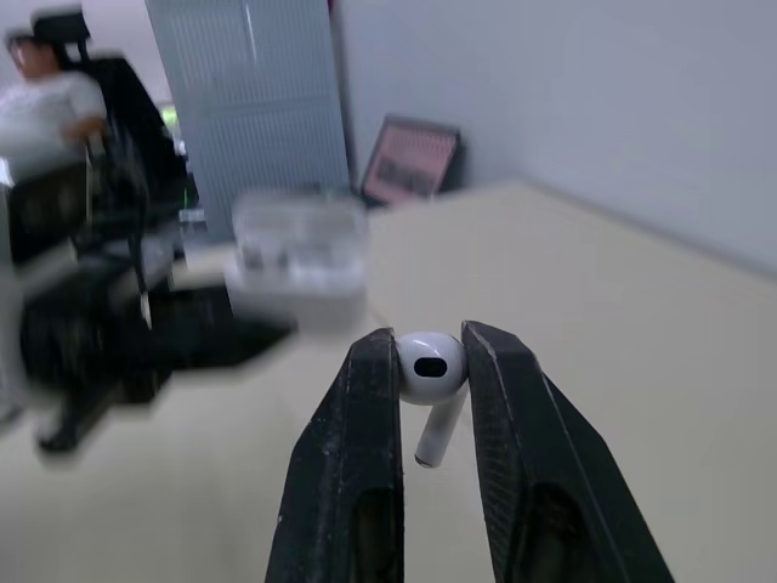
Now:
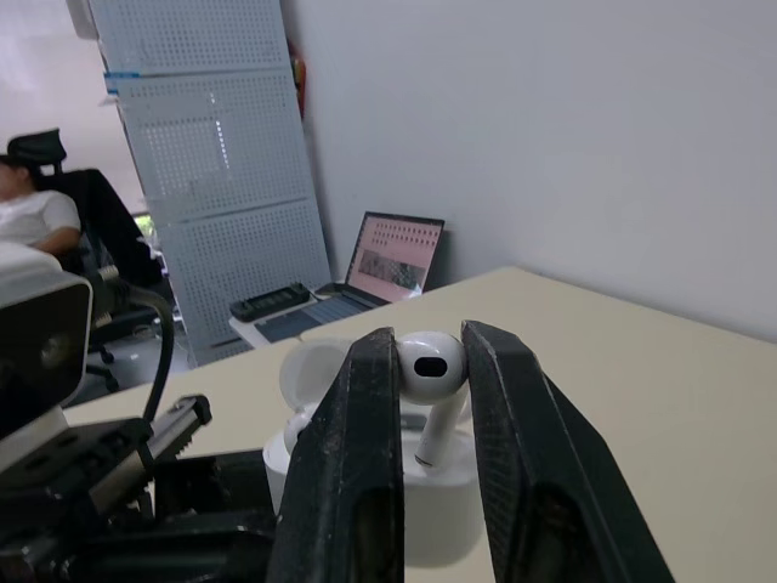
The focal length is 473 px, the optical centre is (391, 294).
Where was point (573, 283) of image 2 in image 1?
[577, 201]
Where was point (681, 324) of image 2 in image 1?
[667, 246]
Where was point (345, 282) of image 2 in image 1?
[362, 185]
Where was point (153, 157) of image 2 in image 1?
[176, 43]
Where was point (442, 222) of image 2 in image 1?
[457, 132]
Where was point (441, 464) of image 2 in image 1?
moved
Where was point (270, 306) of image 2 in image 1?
hidden
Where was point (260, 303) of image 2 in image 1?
hidden
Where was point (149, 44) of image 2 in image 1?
out of view
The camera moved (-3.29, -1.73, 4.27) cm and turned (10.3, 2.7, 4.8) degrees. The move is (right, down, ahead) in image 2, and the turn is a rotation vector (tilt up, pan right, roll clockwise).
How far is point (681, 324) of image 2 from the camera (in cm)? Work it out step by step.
In image 1: (667, 246)
Lens distortion: small
Without the rotation = (667, 246) rotated by (-10.3, -2.7, -4.8) degrees = (635, 310)
Parallax in x = 635 − 681 = -46 px
Pixels from centre = 635 − 391 = 244 px
Depth = (focal length × move right − pixels from centre × move ahead) / parallax = (473 × (-3.29) − 244 × 4.27) / (-46) = (-1556.17 − 1041.88) / (-46) = -2598.05 / (-46) = 56.5 cm
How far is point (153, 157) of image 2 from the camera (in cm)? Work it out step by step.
In image 1: (176, 43)
Lens distortion: small
Without the rotation = (176, 43) rotated by (-10.3, -2.7, -4.8) degrees = (149, 157)
Parallax in x = 149 − 153 = -4 px, too small to triangulate
Depth ≈ 127.3 cm
